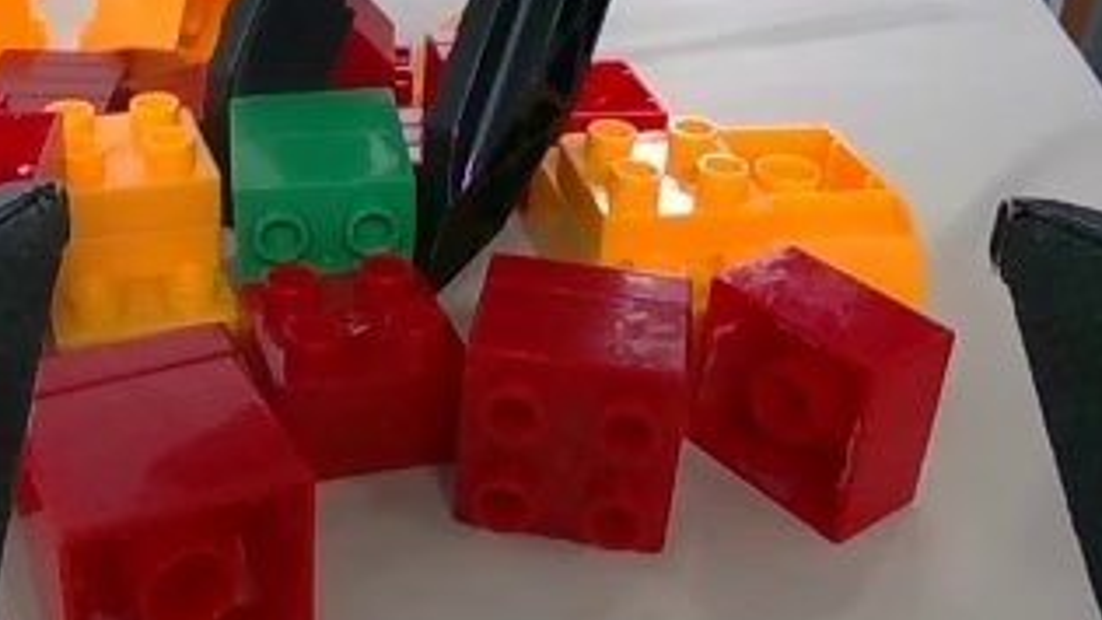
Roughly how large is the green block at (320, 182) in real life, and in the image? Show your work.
Physical size ≈ 2.8 cm
Opposite edges: (231, 191), (412, 173)
Size in pixels = √((412 − 231)² + (191 − 173)²) = 182 px
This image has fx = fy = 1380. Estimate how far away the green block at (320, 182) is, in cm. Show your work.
Distance from the camera = focal length × physical size / size in pixels = 1380 × 2.8 / 182 = 21.2 cm
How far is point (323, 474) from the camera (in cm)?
19.7
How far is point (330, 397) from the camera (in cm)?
19.2
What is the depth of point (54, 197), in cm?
10.2
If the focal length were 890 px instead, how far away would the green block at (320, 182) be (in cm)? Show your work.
Distance from the camera = focal length × physical size / size in pixels = 890 × 2.8 / 182 = 13.7 cm
